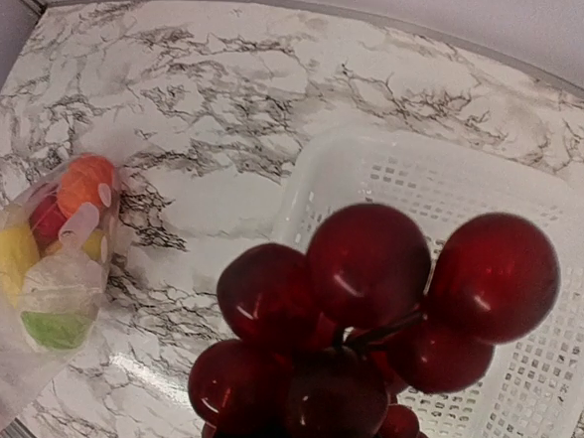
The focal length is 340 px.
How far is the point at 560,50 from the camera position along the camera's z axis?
27.8 centimetres

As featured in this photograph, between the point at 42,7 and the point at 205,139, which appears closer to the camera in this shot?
the point at 205,139

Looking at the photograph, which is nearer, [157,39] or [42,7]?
[157,39]

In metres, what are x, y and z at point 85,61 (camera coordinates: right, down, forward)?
(-0.322, -0.246, 0.430)

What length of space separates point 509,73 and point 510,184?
0.671ft

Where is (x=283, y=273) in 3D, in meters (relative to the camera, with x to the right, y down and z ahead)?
(-0.002, 0.012, 0.072)

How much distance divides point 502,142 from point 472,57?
10.8cm

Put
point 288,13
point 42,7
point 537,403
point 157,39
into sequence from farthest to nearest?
point 42,7
point 157,39
point 288,13
point 537,403

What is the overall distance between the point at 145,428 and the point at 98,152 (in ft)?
1.15

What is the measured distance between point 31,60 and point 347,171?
0.63m

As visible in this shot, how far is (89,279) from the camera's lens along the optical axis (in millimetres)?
281

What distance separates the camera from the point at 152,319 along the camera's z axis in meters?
0.34

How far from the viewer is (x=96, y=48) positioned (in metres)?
0.43

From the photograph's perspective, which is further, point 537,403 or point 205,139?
point 205,139

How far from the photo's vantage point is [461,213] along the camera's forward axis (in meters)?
0.27

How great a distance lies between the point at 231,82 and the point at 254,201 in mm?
146

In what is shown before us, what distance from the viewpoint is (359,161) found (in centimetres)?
24.5

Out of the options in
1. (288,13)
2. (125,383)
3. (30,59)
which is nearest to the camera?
(125,383)

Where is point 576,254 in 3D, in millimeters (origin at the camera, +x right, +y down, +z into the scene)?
(239, 31, 218)

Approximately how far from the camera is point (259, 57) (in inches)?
14.66

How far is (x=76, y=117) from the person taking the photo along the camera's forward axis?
41.2cm

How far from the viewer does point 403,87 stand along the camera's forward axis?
0.34 meters

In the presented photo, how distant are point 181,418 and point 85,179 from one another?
27.7 cm
